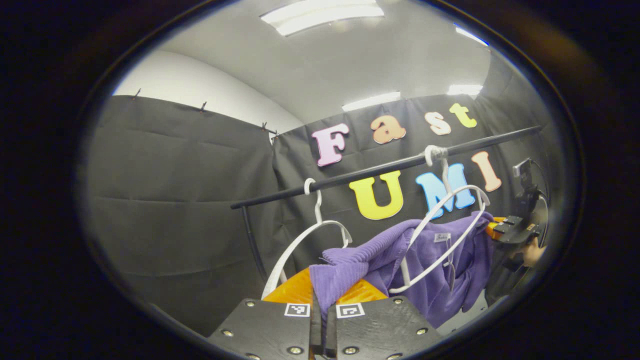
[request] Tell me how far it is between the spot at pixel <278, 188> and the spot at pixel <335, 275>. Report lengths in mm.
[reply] 1091
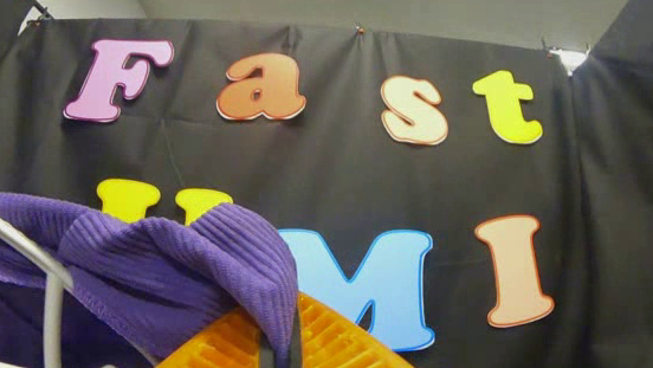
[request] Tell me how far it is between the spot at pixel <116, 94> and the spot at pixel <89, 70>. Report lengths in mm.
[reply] 155
